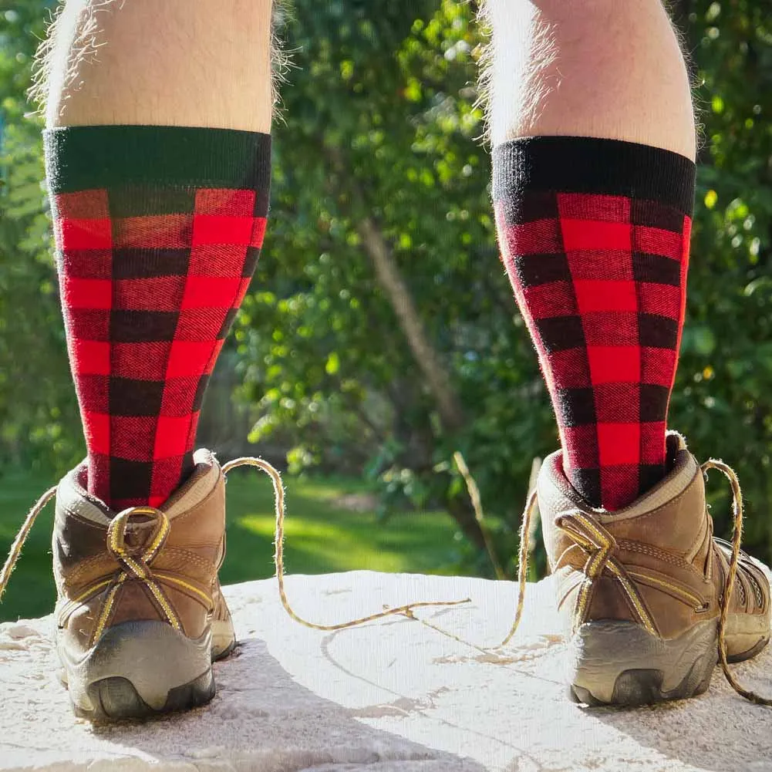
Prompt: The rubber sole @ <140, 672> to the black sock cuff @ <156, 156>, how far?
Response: approximately 26.9 cm

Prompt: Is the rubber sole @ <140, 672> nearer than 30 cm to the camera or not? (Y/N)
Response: N

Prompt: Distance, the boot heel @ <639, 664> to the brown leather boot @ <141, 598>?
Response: approximately 26.6 cm

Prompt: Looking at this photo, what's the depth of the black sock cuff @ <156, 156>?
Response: approximately 80.9 cm

